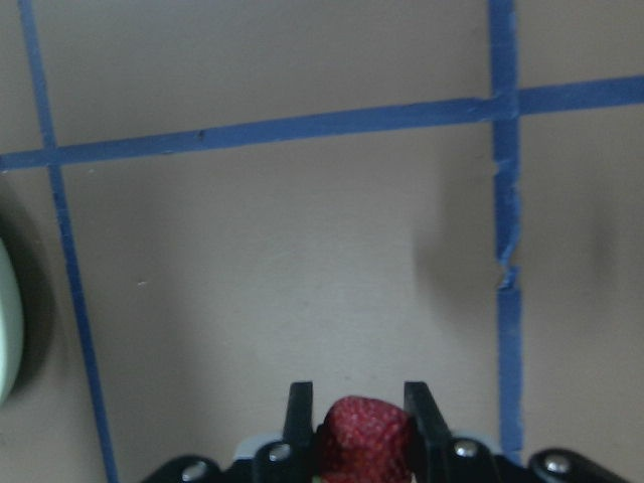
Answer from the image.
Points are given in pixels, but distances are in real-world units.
distance point [82, 90] to point [381, 199]: 17.0 cm
d(point [322, 61], point [382, 346]): 13.0 cm
line length point [584, 136] to point [104, 183]: 23.0 cm
distance from camera to point [58, 229]: 27.1 cm
point [584, 136] distance to camera: 17.3 cm
point [382, 346] distance from viewpoint: 21.7 cm
distance camera to point [381, 199]: 20.3 cm
point [104, 183] depth estimate: 25.3 cm
